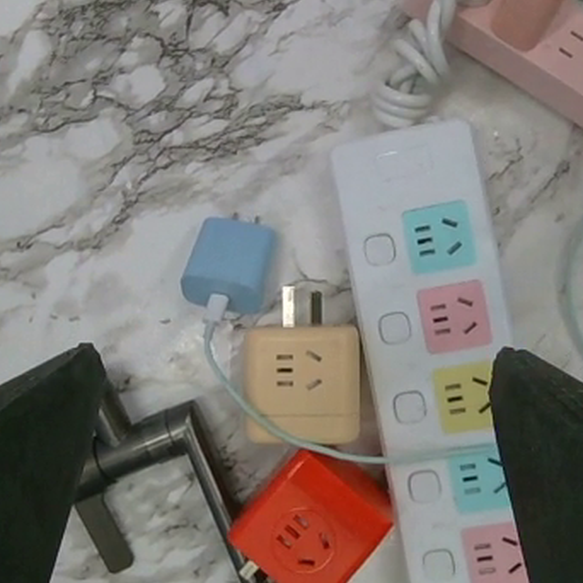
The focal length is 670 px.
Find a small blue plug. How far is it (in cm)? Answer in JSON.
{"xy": [232, 251], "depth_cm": 35.1}
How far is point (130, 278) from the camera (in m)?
0.39
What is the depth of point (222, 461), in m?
0.38
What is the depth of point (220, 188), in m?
0.39
